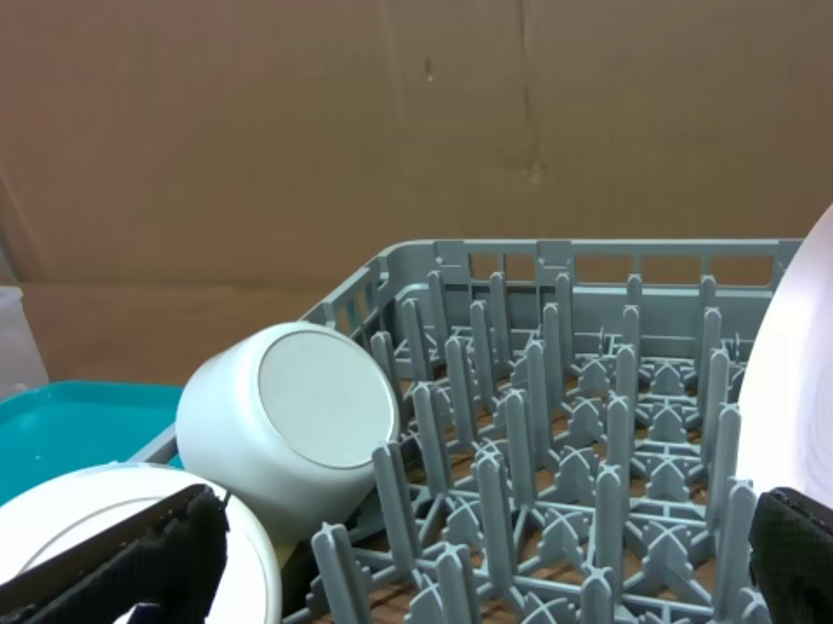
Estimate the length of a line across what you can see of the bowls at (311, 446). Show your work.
Real size ~ 10.2 cm
Opposite edges: (221, 354), (363, 499)
Size in pixels = sqrt((363 - 221)**2 + (499 - 354)**2) = 203 px
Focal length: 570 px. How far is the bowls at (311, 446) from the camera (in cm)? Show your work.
Depth = focal length * real size / size in pixels = 570 * 10.2 / 203 = 28.6 cm
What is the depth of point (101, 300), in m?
0.763
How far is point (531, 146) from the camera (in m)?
0.584
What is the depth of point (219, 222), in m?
0.733
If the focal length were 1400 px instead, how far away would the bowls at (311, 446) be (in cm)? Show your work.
Depth = focal length * real size / size in pixels = 1400 * 10.2 / 203 = 70.3 cm
